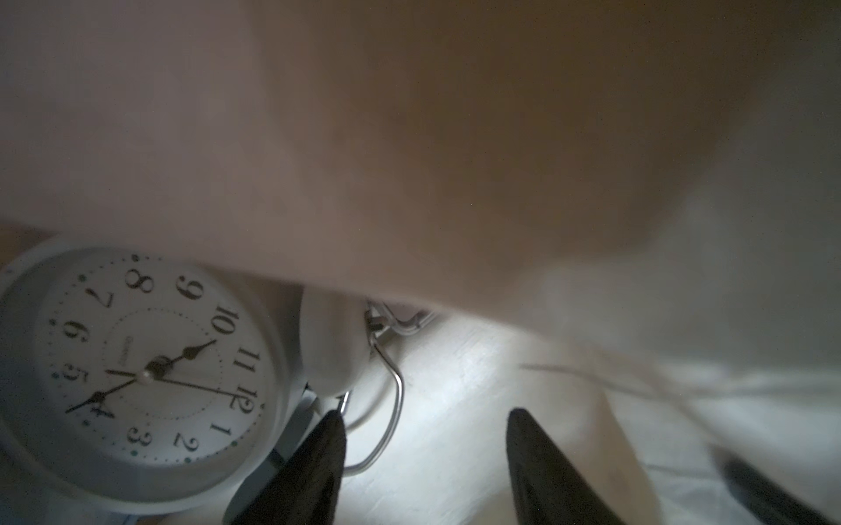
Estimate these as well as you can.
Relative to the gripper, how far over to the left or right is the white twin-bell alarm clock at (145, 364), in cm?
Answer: 10.9 cm left
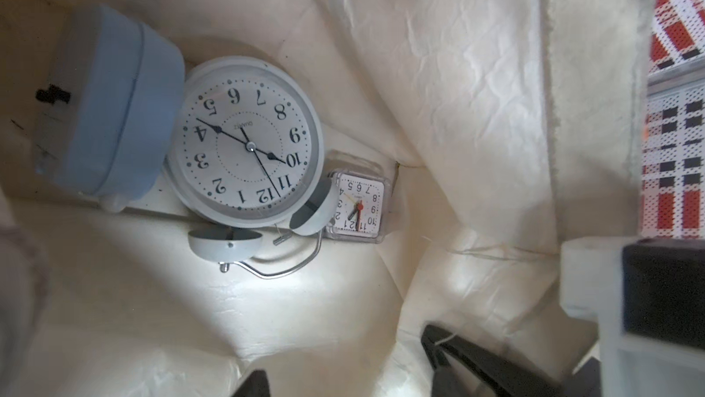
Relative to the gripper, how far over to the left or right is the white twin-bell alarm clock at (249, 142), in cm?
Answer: 6.9 cm left
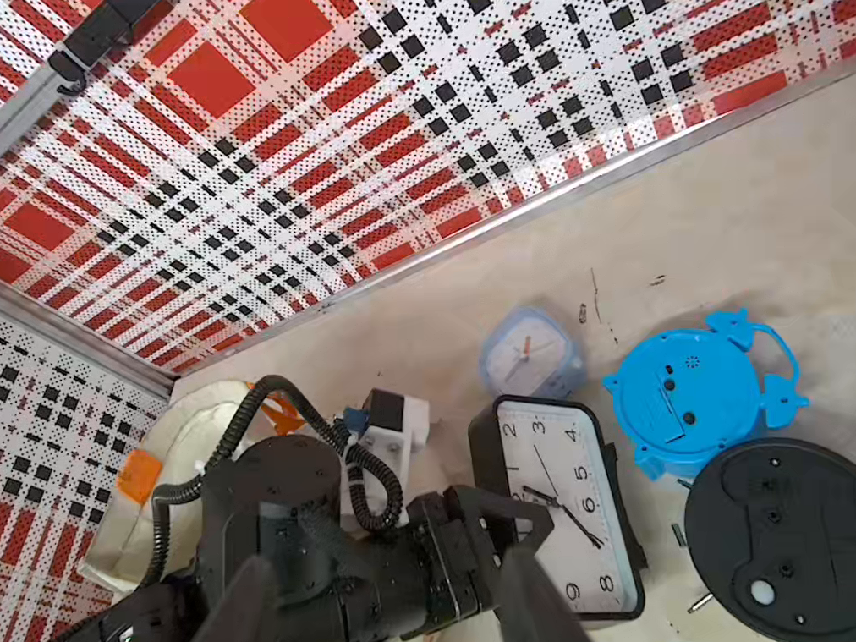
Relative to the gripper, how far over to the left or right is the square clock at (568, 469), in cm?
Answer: 16.3 cm right
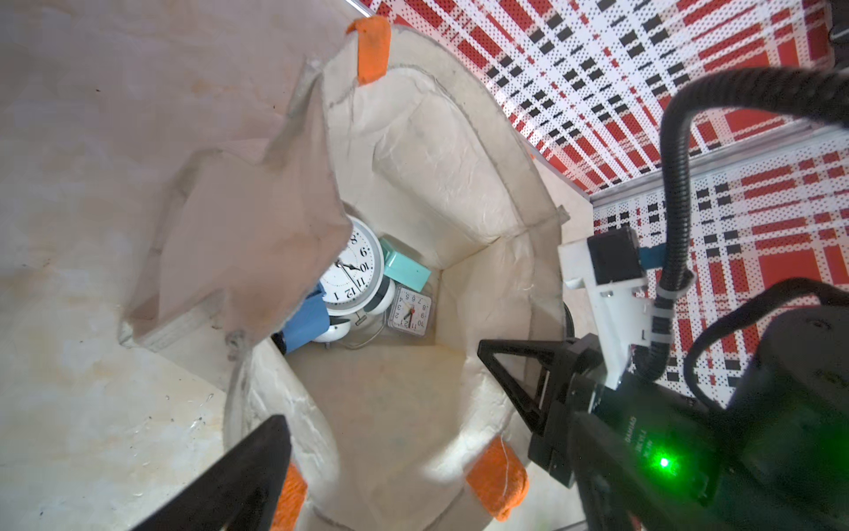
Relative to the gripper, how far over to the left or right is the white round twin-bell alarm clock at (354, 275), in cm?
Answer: 8.2 cm left
